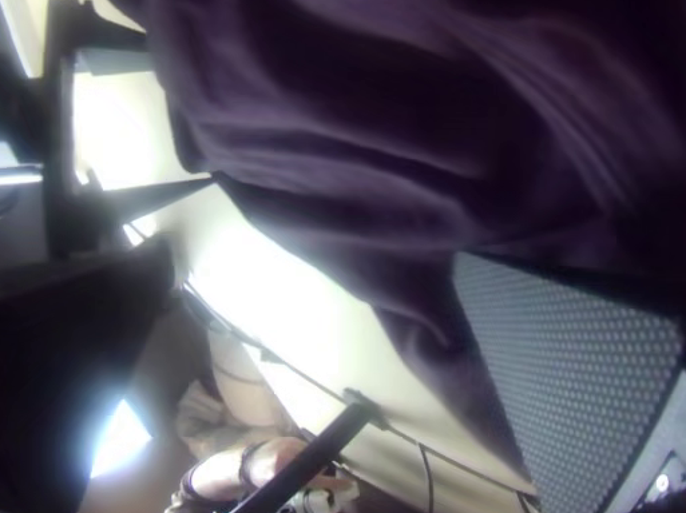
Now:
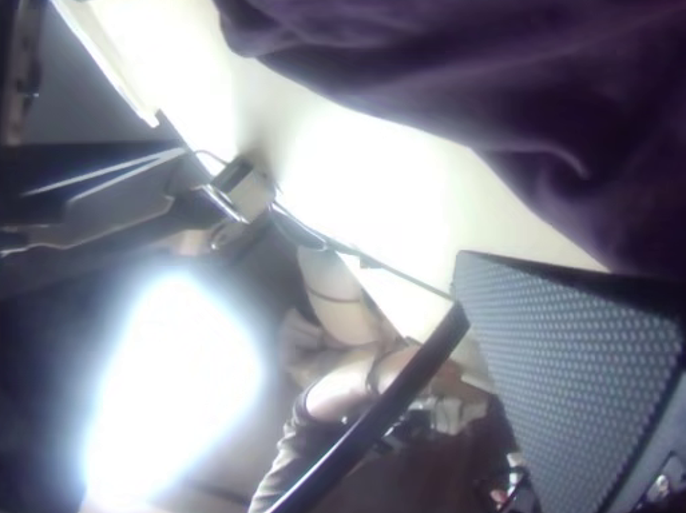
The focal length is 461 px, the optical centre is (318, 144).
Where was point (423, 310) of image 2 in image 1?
[318, 408]
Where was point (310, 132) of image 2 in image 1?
[222, 239]
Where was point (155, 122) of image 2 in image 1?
[85, 180]
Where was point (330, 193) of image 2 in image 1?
[239, 287]
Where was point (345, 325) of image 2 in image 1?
[246, 405]
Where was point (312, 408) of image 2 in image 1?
[196, 486]
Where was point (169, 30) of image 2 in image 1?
[111, 100]
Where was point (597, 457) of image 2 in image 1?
on the gripper
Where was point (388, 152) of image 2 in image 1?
[295, 264]
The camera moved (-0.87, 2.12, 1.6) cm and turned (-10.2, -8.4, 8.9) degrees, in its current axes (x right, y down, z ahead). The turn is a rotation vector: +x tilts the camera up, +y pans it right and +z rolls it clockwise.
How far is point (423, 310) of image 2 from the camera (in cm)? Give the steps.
In image 1: (318, 408)
Lens distortion: too large to triangulate
Depth: about 54.9 cm
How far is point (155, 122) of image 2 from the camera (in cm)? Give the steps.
In image 1: (85, 180)
Lens distortion: too large to triangulate
Depth: about 85.9 cm
